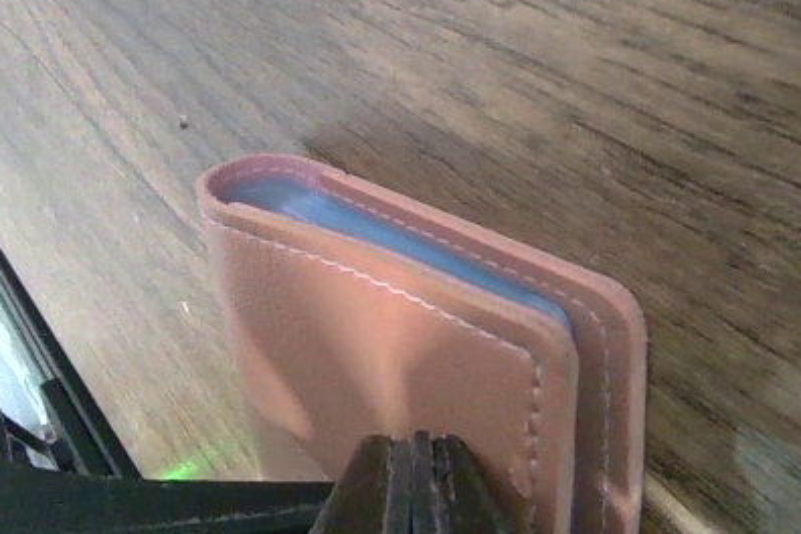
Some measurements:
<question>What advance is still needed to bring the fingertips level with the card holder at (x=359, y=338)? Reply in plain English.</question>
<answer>Measured along the approach axis, the fingertips are short of the card holder at (x=359, y=338) by 0.011m.</answer>
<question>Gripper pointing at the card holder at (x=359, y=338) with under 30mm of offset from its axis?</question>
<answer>Yes.</answer>
